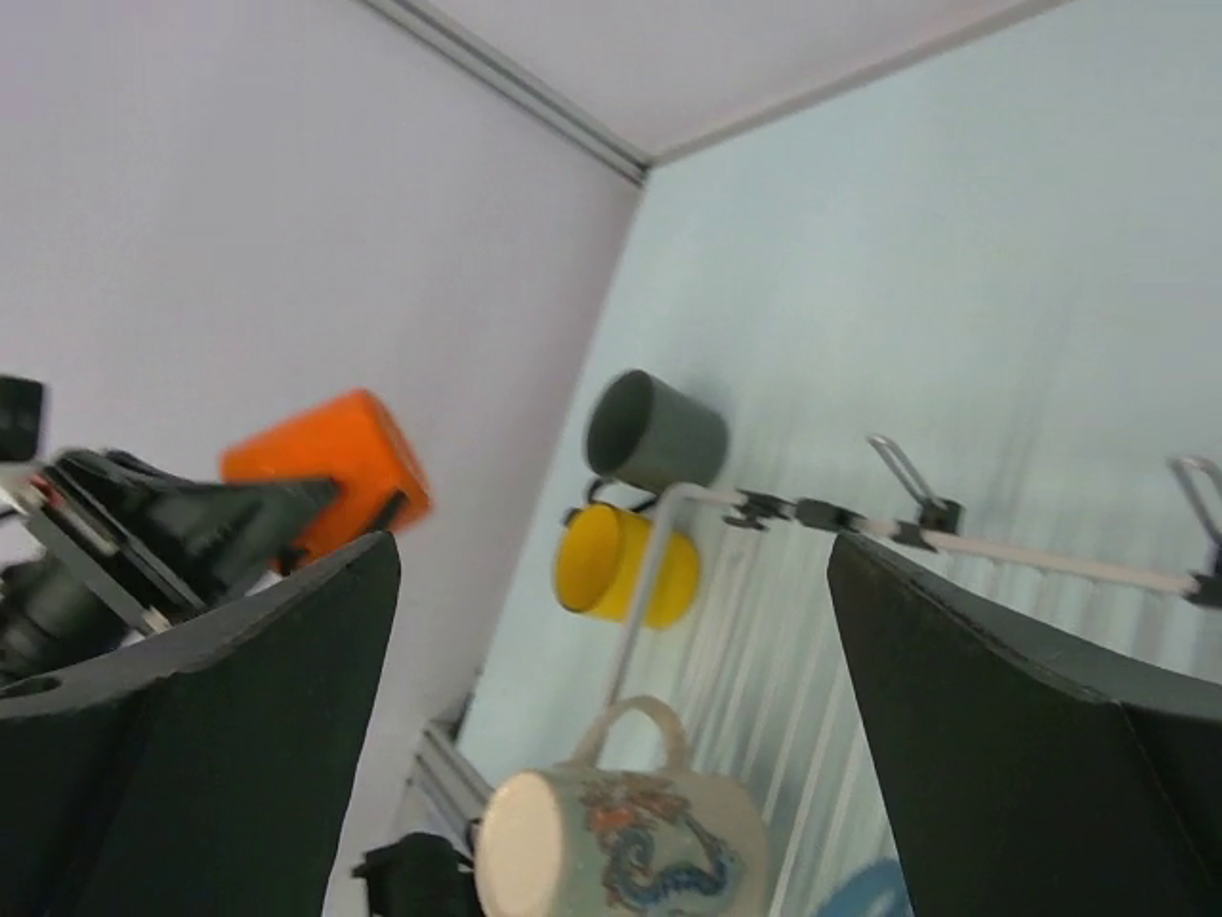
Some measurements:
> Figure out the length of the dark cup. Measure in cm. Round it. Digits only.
12
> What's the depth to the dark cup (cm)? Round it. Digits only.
56
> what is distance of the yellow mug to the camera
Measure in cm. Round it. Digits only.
58
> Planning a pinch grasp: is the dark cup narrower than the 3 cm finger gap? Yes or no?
No
